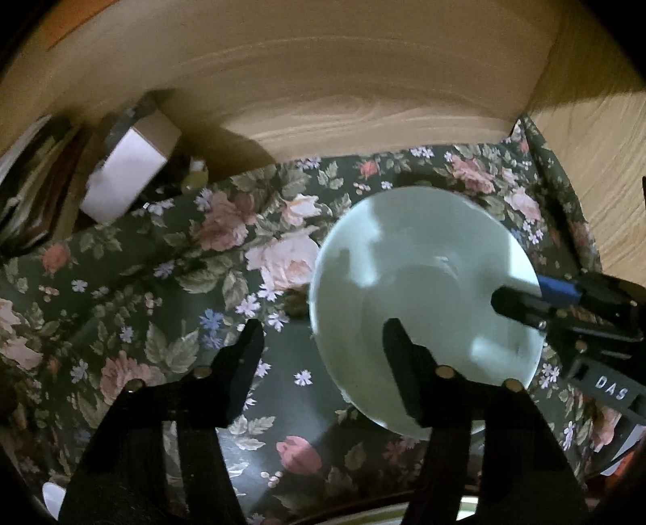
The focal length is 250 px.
distance from camera to the surface at <412, 312>?
6.1 inches
Which is the far one, the surface at <346, 236> or the surface at <438, 305>?
the surface at <438, 305>
please estimate depth for the surface at <141, 187>
4.7 inches
Depth estimate for the surface at <439, 308>, please.
6.1 inches
In this picture, how far from the camera is the surface at <433, 194>?
5.7 inches
Looking at this photo, what's the depth of the surface at <345, 122>?
8.3 inches
I need the actual distance from the surface at <433, 194> to the surface at <345, 122>, not the on-screen one.
4.9 inches
